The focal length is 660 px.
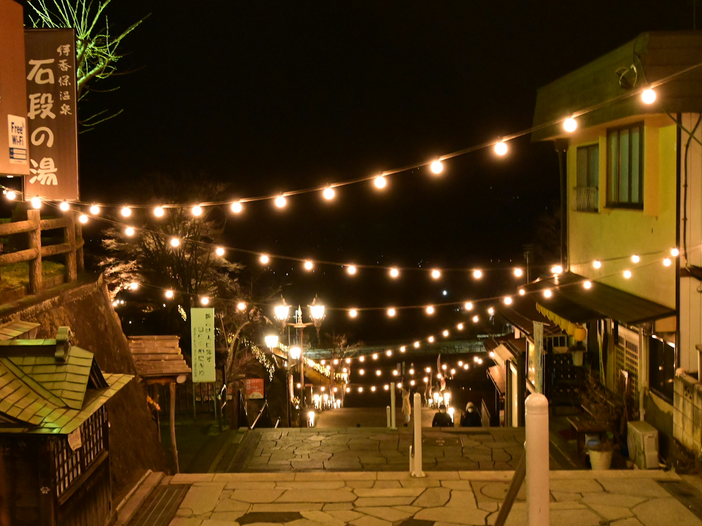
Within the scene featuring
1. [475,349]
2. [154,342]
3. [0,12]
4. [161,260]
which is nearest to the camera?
[0,12]

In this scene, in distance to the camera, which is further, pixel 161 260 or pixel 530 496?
pixel 161 260

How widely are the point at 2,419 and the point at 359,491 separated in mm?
4963

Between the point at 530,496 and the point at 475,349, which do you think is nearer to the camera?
the point at 530,496

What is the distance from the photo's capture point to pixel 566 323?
14.0 meters

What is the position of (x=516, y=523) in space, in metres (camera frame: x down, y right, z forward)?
(2.94, 1.87, 7.50)

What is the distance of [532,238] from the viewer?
4193 cm

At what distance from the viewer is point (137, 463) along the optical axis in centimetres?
969

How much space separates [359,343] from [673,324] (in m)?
32.0

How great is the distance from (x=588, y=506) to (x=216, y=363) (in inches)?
779

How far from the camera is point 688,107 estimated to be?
33.6 ft

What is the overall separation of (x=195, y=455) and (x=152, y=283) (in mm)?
13130

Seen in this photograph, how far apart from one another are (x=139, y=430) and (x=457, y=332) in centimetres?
3973

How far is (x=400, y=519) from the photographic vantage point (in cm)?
769

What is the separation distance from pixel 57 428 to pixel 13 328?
223 cm

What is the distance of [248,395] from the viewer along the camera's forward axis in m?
23.9

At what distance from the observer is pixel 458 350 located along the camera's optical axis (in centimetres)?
4795

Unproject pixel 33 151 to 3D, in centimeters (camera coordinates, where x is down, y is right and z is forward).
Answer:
(-161, -458, 944)

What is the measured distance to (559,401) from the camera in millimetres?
16101

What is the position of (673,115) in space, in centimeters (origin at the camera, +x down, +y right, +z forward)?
(-238, 520, 1075)

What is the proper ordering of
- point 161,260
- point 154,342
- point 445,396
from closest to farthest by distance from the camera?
point 154,342
point 161,260
point 445,396

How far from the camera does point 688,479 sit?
8892 mm

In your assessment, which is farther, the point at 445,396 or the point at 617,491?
the point at 445,396
